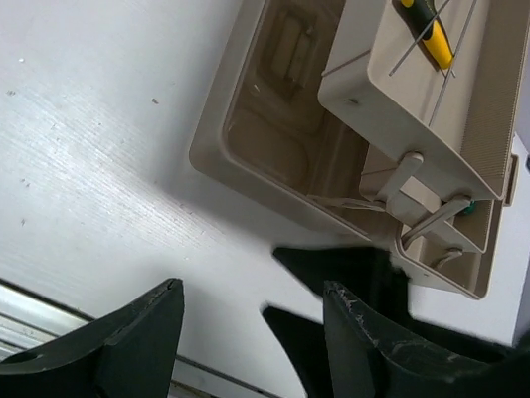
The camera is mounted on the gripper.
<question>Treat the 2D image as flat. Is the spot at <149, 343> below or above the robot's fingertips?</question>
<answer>below</answer>
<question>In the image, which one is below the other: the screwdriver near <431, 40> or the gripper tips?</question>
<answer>the gripper tips</answer>
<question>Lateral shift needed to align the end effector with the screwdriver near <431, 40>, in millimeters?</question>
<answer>130 mm to the right</answer>
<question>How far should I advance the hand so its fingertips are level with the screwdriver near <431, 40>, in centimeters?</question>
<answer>22.6 cm</answer>
